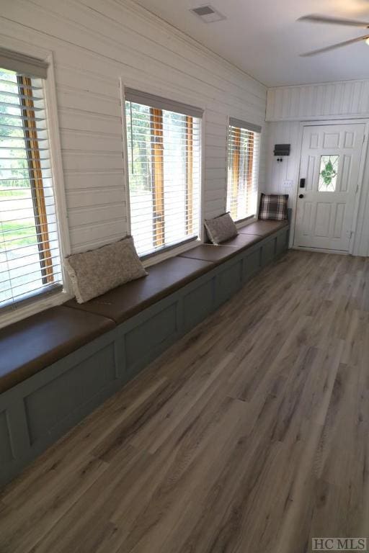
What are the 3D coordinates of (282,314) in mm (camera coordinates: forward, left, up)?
(3576, -997, -386)

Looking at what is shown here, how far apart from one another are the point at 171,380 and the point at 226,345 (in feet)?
2.24

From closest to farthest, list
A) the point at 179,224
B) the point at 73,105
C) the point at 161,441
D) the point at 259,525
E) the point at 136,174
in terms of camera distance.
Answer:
the point at 259,525, the point at 161,441, the point at 73,105, the point at 136,174, the point at 179,224

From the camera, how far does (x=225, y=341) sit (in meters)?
3.04

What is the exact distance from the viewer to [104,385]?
7.26 feet

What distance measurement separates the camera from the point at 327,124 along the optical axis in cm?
557

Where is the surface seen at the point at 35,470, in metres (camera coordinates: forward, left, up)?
(1.76, 0.75, -0.98)

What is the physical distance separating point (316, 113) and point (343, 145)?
666 millimetres

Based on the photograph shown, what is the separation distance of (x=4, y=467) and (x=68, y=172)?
1738 millimetres

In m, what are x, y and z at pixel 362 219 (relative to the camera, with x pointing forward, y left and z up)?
(5.62, -2.87, 0.92)

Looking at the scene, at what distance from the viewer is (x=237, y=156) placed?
5.10m

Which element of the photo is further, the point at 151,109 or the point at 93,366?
the point at 151,109

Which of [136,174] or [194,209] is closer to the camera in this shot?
[136,174]

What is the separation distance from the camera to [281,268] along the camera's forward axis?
518cm

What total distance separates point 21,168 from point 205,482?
1.96 metres

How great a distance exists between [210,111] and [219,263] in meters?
1.81

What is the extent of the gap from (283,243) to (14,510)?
17.4ft

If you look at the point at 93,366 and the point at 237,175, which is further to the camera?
the point at 237,175

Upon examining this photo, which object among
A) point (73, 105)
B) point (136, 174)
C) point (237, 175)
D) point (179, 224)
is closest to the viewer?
point (73, 105)

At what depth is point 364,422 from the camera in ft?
6.86

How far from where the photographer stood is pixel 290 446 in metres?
1.91

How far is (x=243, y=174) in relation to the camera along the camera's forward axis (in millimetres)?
5449

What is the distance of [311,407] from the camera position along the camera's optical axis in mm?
2227
